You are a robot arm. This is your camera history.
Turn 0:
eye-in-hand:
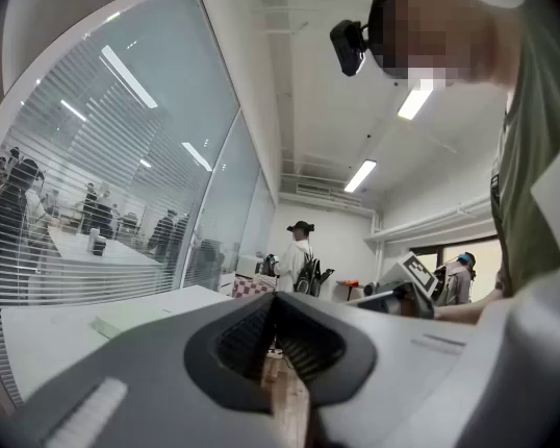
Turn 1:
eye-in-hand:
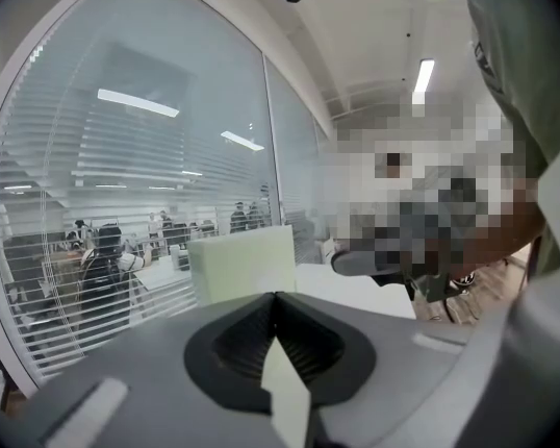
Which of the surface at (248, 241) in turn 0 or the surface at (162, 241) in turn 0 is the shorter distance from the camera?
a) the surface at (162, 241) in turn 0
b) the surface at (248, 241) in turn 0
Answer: a) the surface at (162, 241) in turn 0
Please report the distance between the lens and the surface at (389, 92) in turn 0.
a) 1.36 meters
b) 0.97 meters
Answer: a) 1.36 meters
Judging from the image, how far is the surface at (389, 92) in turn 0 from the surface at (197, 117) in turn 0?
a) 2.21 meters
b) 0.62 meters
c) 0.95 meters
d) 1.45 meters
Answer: a) 2.21 meters
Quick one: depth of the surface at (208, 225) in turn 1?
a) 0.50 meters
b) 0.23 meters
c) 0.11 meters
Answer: a) 0.50 meters
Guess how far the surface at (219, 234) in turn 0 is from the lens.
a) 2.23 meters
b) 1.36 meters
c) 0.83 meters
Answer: b) 1.36 meters
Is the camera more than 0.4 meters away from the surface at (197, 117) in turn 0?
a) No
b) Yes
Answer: b) Yes
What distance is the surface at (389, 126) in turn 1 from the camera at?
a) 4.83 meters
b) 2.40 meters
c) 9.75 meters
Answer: b) 2.40 meters
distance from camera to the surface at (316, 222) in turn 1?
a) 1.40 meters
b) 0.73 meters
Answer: a) 1.40 meters
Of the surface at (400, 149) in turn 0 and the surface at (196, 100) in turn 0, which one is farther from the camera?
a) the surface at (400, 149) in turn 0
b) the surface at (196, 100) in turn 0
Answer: a) the surface at (400, 149) in turn 0
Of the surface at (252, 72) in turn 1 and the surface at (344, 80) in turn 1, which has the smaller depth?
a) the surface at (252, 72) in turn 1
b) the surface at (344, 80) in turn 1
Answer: a) the surface at (252, 72) in turn 1
